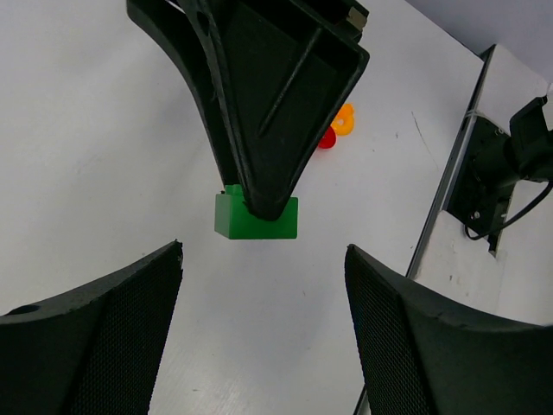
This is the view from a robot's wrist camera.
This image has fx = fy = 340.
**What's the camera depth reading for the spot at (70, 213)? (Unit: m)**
0.336 m.

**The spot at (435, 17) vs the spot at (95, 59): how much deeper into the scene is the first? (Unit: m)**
0.247 m.

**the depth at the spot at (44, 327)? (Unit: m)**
0.062 m.

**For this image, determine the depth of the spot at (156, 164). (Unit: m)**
0.377 m.

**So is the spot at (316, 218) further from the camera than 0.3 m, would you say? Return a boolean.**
True

